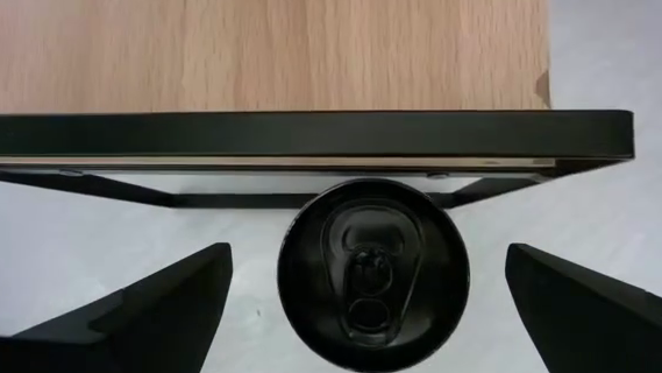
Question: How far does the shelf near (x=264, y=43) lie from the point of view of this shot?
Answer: ~131 mm.

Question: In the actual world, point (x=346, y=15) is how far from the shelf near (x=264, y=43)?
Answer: ~29 mm.

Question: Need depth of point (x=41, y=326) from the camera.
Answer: ~60 mm.

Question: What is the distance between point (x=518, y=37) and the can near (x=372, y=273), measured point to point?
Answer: ~89 mm.

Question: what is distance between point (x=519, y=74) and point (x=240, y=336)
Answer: ~245 mm.

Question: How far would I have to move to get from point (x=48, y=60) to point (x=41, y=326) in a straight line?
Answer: ~119 mm.

